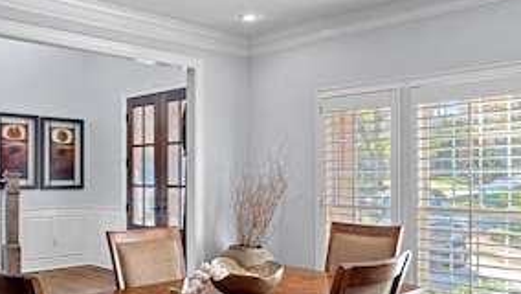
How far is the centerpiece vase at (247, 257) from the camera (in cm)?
400.4
